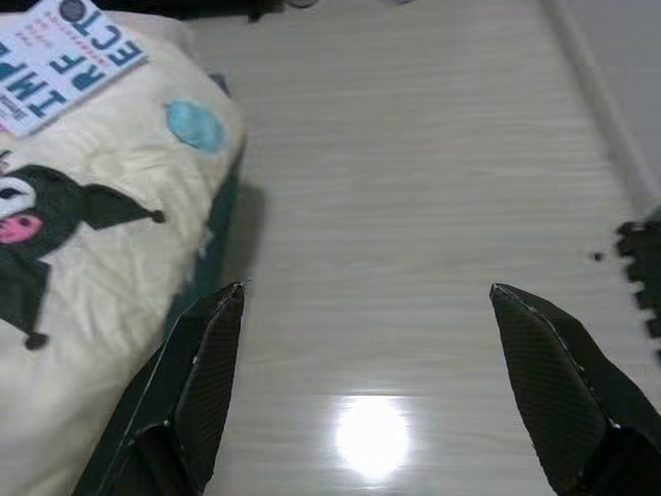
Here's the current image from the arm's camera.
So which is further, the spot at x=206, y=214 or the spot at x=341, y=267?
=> My answer is the spot at x=341, y=267.
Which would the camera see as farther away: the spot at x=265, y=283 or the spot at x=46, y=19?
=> Looks like the spot at x=265, y=283.
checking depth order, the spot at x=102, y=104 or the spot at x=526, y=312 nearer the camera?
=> The spot at x=526, y=312, by the look of it.
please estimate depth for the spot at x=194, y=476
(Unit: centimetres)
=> Close to 7.4 centimetres.
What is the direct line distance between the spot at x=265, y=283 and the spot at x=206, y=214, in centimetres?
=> Estimated: 33.4 centimetres.
